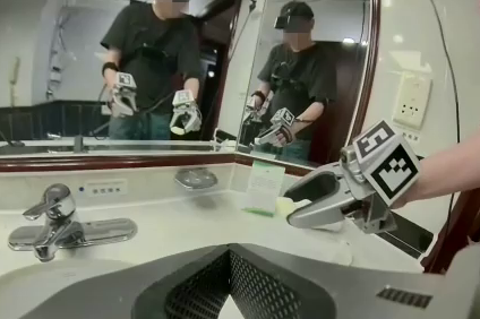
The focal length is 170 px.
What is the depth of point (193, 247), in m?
0.320
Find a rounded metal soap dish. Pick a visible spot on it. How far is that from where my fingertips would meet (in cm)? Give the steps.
Where the fingertips would meet: pixel (237, 236), depth ≈ 11.0 cm
Rounded metal soap dish: pixel (196, 179), depth ≈ 42.6 cm
Forward = object depth − fingertip depth = 42.6 − 11.0 = 31.6 cm
Right of the fingertips ≈ -8.2 cm
Down from the fingertips ≈ 0.1 cm
Total distance = √(forward² + right² + down²) = √(31.6² + (-8.2)² + 0.1²) = 32.6 cm
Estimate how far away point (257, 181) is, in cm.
46.7
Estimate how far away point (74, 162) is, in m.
0.291
